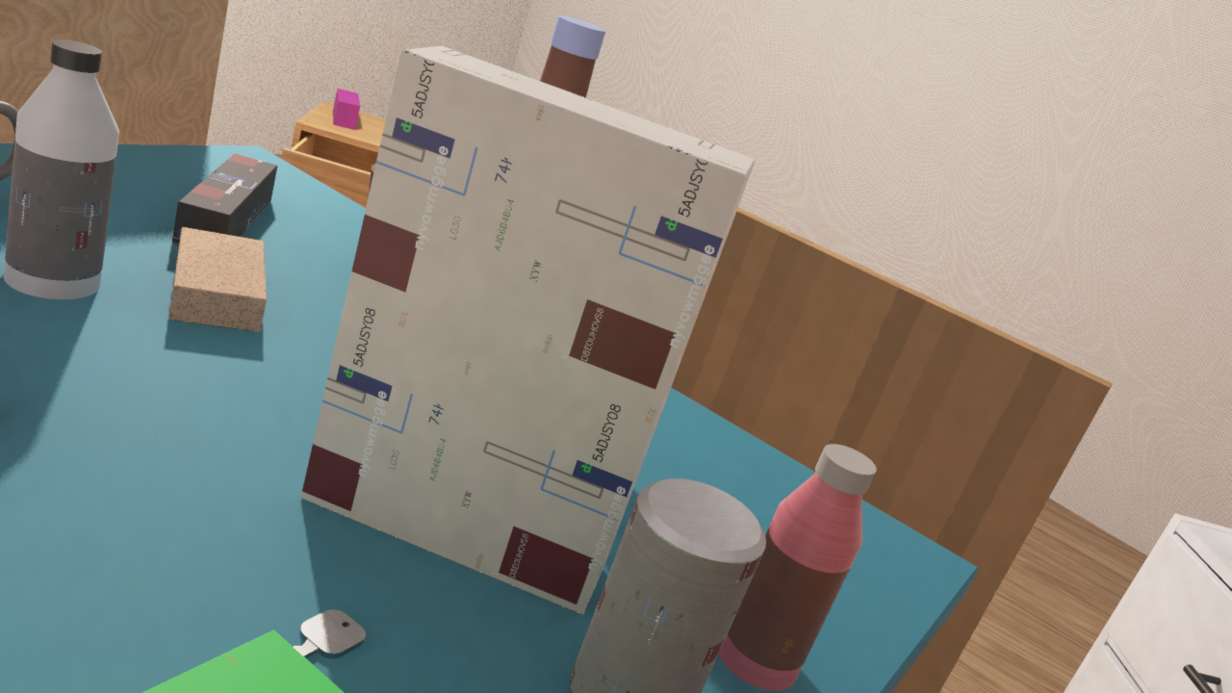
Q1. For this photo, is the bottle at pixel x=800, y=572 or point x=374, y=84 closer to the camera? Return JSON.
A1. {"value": "bottle at pixel x=800, y=572"}

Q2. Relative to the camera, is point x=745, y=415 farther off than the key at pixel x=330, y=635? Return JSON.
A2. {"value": true}

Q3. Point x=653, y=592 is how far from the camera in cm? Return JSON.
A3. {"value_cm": 47.1}

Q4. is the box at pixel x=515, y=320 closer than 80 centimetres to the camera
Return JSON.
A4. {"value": true}

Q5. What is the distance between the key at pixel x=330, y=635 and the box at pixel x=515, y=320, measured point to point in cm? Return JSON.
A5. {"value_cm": 18.5}

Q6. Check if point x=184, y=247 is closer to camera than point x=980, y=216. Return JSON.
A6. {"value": true}

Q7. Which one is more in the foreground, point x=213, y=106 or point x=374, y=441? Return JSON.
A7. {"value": "point x=374, y=441"}

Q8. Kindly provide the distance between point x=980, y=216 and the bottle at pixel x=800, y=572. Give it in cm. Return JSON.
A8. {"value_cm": 320.2}

